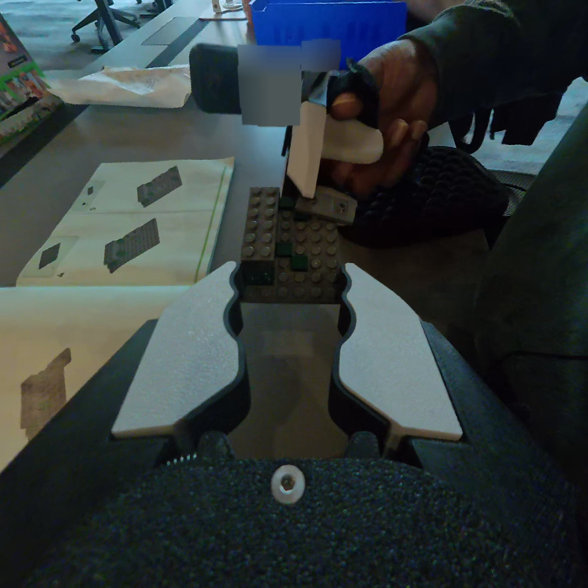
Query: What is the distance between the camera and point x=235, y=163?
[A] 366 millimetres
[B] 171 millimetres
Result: A
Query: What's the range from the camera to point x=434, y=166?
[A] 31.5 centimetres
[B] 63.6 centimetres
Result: A
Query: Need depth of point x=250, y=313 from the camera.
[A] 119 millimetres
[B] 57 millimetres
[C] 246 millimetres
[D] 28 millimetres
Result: C
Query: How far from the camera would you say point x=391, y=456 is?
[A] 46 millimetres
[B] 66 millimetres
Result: B
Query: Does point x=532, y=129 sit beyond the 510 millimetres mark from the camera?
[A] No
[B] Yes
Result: B
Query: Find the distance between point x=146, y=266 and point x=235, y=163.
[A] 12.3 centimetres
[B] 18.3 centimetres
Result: B
